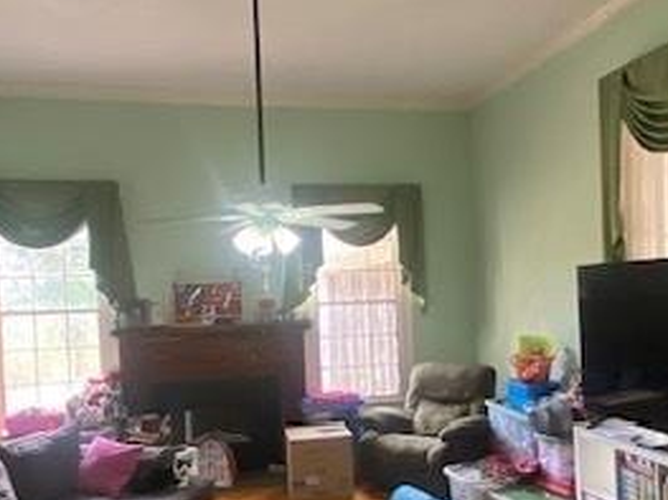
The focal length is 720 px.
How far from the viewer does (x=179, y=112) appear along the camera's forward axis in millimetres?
5755

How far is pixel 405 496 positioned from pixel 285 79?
3079 millimetres

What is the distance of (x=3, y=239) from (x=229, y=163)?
179cm

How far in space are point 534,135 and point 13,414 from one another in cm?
426

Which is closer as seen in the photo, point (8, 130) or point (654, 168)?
point (654, 168)

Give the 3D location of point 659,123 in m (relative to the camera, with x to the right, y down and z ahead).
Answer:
(1.60, -0.60, 3.60)

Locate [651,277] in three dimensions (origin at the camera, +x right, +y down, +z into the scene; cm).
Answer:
(146, 15, 329)

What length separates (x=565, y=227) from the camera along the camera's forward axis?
465cm

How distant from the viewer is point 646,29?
382cm

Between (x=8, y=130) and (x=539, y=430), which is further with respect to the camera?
(x=8, y=130)

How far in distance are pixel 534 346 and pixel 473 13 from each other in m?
2.10

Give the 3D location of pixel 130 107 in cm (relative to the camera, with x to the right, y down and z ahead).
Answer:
(-156, -105, 568)

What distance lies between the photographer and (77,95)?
554cm

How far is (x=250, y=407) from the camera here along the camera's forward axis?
572 cm

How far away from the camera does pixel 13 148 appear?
214 inches

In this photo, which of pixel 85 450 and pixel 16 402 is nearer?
pixel 85 450

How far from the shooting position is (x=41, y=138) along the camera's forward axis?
5.49m

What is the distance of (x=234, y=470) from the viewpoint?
216 inches

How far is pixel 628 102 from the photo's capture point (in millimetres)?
3842

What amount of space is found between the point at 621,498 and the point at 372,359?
9.30 feet

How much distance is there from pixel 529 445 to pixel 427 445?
0.72m
